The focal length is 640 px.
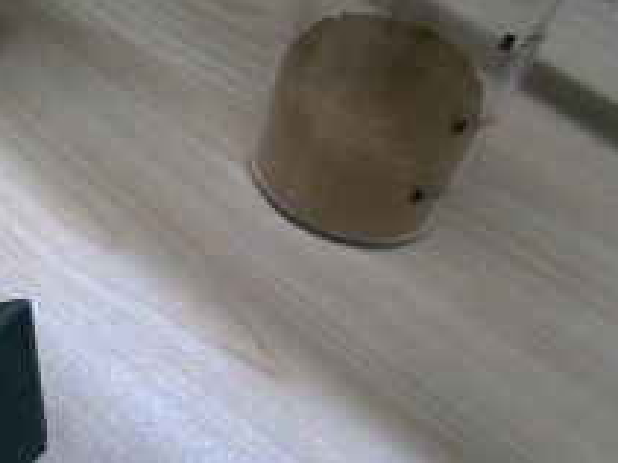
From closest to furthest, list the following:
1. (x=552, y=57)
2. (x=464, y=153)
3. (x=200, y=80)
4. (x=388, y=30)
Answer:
1. (x=388, y=30)
2. (x=464, y=153)
3. (x=200, y=80)
4. (x=552, y=57)

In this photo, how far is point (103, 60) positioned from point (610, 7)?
314 millimetres

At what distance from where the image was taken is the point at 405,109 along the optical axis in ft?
0.471

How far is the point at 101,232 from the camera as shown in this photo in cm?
14.8

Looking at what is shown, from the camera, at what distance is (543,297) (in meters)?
0.179

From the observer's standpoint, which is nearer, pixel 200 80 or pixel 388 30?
pixel 388 30

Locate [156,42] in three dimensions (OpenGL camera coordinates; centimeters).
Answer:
(-5.1, 6.2, -21.3)

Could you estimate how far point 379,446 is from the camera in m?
0.129

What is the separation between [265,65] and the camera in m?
0.223

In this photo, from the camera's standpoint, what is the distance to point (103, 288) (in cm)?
13.7

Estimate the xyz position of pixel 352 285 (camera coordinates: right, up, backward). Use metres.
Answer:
(0.011, -0.014, -0.160)

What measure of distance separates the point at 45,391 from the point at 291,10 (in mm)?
101

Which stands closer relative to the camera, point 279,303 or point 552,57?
point 279,303

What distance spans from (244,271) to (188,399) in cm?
3.9

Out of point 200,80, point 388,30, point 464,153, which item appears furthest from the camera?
point 200,80

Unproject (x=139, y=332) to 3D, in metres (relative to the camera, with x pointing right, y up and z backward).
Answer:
(-0.036, -0.021, -0.131)

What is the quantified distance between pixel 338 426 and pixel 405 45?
80 millimetres

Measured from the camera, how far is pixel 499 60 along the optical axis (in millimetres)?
137

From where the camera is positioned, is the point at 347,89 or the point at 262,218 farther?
the point at 262,218

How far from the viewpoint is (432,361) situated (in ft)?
0.491

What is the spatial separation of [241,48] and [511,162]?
10.2cm

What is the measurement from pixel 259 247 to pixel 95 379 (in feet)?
0.179

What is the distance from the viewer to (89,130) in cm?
17.2
